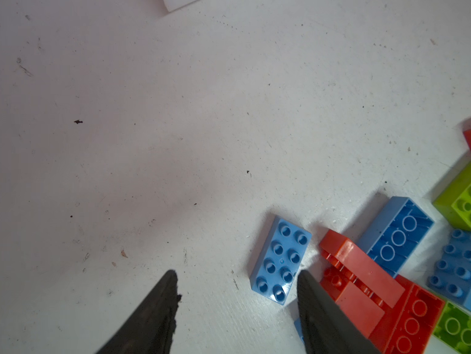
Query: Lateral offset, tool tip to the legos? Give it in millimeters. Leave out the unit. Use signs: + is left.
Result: -40
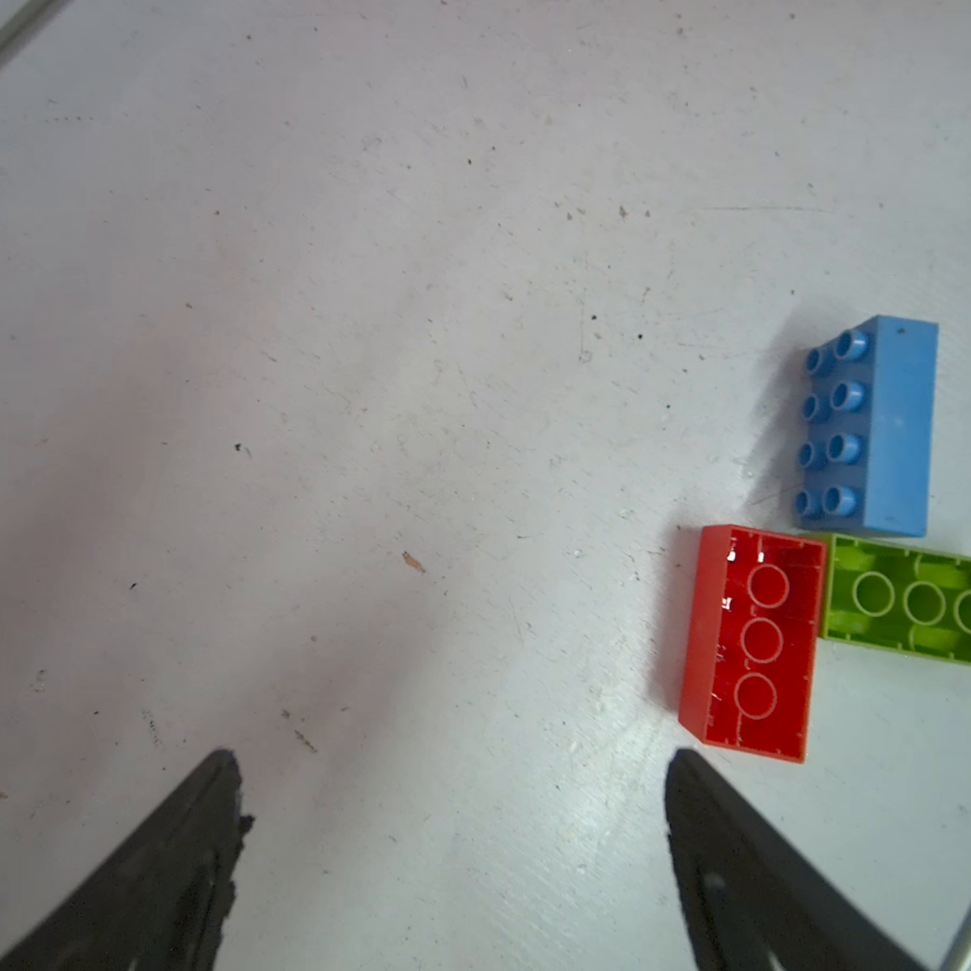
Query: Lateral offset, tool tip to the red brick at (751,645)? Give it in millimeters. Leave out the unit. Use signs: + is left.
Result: -97
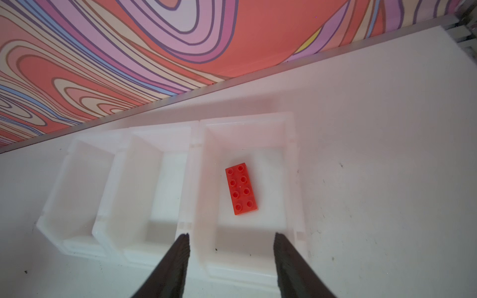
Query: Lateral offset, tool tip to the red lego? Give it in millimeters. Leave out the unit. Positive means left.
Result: -19
